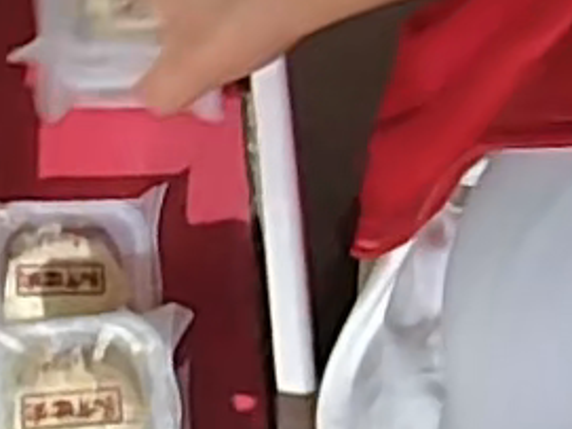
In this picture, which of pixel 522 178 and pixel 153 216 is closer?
pixel 522 178

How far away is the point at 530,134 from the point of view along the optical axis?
27.5 centimetres

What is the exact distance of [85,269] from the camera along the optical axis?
591 millimetres

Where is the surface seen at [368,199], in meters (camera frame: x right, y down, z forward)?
(0.039, -0.007, 0.595)

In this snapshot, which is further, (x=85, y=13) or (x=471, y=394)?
(x=85, y=13)

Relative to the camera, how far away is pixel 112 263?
59.6 cm

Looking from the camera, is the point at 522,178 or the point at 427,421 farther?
the point at 427,421

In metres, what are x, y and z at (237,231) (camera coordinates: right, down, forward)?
(-0.025, 0.009, 0.629)

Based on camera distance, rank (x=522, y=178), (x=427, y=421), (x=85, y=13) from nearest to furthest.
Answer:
(x=522, y=178) → (x=427, y=421) → (x=85, y=13)

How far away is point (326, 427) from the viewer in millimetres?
539

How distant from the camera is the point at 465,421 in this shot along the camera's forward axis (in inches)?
10.70

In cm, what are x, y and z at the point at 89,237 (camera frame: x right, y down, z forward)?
(-9.7, 1.1, 59.8)

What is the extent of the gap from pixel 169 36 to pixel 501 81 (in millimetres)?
184

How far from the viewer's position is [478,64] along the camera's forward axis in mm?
448

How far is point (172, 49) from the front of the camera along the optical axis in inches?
21.42

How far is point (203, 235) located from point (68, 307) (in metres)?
0.084

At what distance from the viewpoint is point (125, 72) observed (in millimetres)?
575

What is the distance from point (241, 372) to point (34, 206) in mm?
134

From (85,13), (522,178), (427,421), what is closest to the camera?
(522,178)

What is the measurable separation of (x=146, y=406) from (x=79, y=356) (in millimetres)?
37

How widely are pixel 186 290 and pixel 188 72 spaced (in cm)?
12.0

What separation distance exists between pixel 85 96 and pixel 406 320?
20.9 centimetres

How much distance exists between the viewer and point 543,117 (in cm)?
27.5
